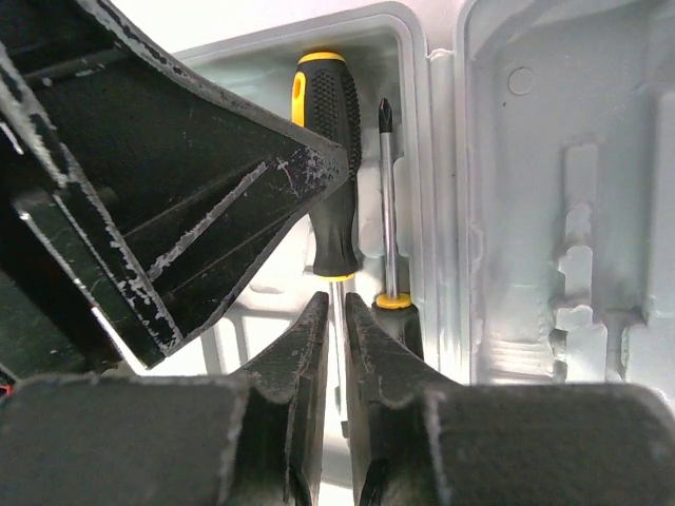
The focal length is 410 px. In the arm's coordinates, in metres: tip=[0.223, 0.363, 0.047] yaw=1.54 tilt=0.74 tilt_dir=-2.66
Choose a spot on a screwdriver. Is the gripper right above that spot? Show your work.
Screwdriver: pixel (394, 310)
Spot straight below the gripper: (353, 284)
Error right in the image ≈ 0.017 m
Error up in the image ≈ -0.008 m
Image right, in the arm's axes = (cos(yaw), sin(yaw)) = (cos(1.54), sin(1.54)) = (0.031, 1.000)
Image up, in the arm's axes = (-sin(yaw), cos(yaw)) = (-1.000, 0.031)
Move = error right × image right + error up × image up = 0.017 × (0.031, 1.000) + (-0.008) × (-1.000, 0.031) = (0.009, 0.017) m
New position = tip + move = (0.223, 0.363) + (0.009, 0.017) = (0.232, 0.380) m
Distance to move = √(0.009² + 0.017²) = 0.019 m
Lined up (within 0.02 m)? 0.019 < 0.02, so yes
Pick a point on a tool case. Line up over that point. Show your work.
Tool case: pixel (535, 171)
Spot straight below the gripper: (353, 284)
Error right in the image ≈ 0.062 m
Error up in the image ≈ 0.045 m
Image right, in the arm's axes = (cos(yaw), sin(yaw)) = (cos(1.54), sin(1.54)) = (0.031, 1.000)
Image up, in the arm's axes = (-sin(yaw), cos(yaw)) = (-1.000, 0.031)
Move = error right × image right + error up × image up = 0.062 × (0.031, 1.000) + 0.045 × (-1.000, 0.031) = (-0.043, 0.063) m
New position = tip + move = (0.223, 0.363) + (-0.043, 0.063) = (0.180, 0.426) m
Distance to move = √((-0.043)² + 0.063²) = 0.076 m
Already lined up (within 0.02 m)? 0.076 ≥ 0.02, so no
